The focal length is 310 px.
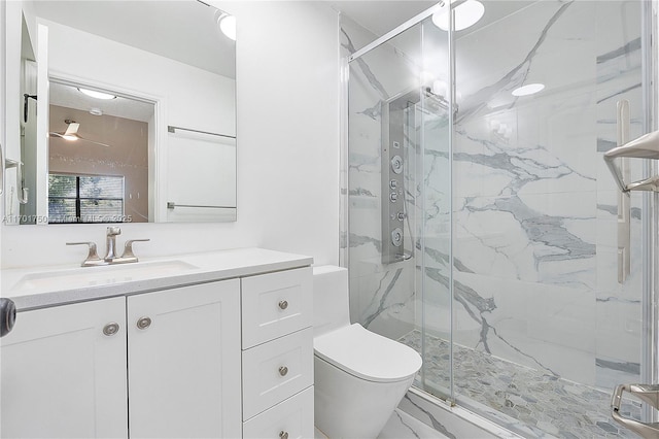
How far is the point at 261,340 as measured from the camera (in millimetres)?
1035

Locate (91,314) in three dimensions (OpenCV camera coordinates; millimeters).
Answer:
(-564, 225, 733)

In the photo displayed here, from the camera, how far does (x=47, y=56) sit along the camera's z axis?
1.08 m

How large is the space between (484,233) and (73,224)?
7.61 feet

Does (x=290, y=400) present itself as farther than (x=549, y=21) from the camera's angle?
No

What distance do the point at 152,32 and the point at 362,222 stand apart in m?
1.48

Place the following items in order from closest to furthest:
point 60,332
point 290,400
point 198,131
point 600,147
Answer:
1. point 60,332
2. point 290,400
3. point 198,131
4. point 600,147

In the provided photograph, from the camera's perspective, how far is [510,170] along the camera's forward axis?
214 centimetres

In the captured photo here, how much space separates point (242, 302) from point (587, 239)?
2.00 meters

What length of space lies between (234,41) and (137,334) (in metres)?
1.37

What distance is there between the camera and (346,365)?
1312mm

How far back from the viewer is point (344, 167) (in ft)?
6.75

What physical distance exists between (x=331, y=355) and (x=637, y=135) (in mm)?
1546

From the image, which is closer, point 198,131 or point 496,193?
point 198,131

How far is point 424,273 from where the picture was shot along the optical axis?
1.91m

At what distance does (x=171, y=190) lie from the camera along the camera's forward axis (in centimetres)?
134

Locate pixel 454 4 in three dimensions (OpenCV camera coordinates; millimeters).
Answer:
(661, -1135, 1638)

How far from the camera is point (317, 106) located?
192 centimetres

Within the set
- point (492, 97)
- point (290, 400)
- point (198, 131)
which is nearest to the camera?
point (290, 400)

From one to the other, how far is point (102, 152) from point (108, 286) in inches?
26.9

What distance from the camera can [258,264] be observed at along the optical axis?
1045mm

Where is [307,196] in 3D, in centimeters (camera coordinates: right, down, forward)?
(-13, -14, 185)
